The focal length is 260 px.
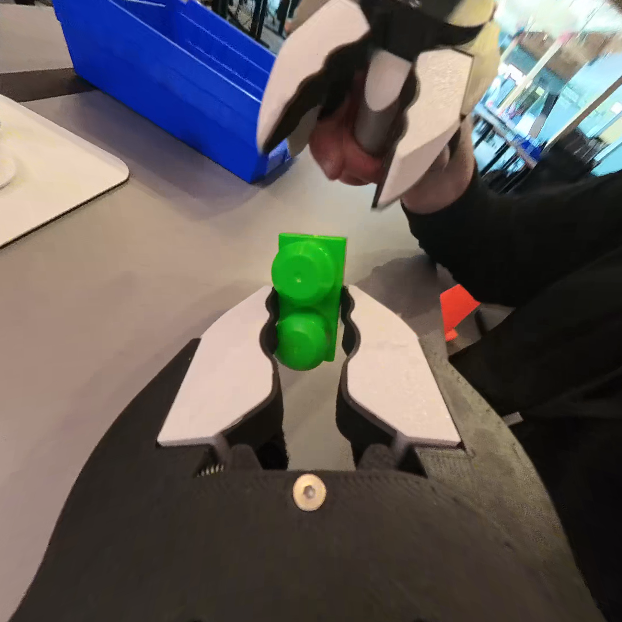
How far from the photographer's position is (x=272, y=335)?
0.340 feet

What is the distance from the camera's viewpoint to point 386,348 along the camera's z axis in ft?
0.289

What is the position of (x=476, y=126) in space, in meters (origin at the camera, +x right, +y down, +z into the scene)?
(3.136, -3.492, 4.939)

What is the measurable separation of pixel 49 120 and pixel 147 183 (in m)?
0.114

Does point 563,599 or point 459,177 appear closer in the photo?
point 563,599

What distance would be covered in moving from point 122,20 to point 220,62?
20.7cm

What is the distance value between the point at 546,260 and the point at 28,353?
0.503 meters

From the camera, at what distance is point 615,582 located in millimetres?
160

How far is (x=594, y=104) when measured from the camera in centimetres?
406.9

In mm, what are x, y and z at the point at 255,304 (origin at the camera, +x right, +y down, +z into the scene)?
(-24, -3, 110)

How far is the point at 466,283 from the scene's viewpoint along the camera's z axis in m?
0.419

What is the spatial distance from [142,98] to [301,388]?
16.32 inches

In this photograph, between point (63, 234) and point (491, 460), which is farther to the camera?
point (63, 234)

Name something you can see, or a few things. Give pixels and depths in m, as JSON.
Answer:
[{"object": "grey table", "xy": [118, 269], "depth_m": 0.223}, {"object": "bright green two-stud plastic block", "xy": [308, 296], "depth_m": 0.106}]

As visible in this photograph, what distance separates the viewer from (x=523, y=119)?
4.402 meters

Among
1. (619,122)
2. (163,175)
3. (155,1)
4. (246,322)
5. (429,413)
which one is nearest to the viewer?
(429,413)

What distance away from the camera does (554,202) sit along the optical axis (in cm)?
31.2

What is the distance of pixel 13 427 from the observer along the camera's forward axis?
0.147m
